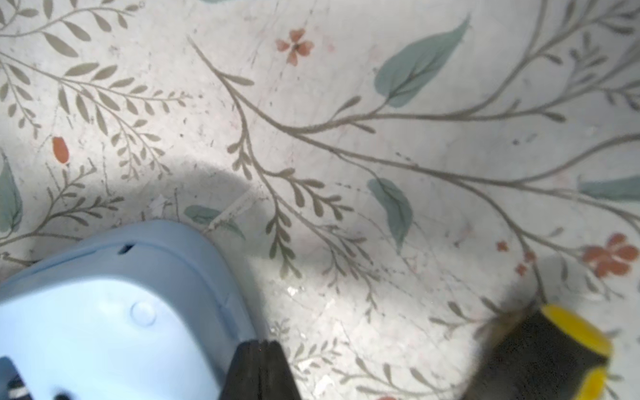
Q1. Estimate the camera's range to point (41, 26). Measure in m.
A1. 0.093

Q2. the depth at point (48, 348)? Measure in m.
A2. 0.081

Q3. Depth estimate for point (484, 204), please. Measure in m.
A3. 0.123

Q4. Depth estimate for point (617, 231), please. Measure in m.
A4. 0.129

Q5. What's the distance to point (554, 378) from the camera position? Measure in m.
A5. 0.114

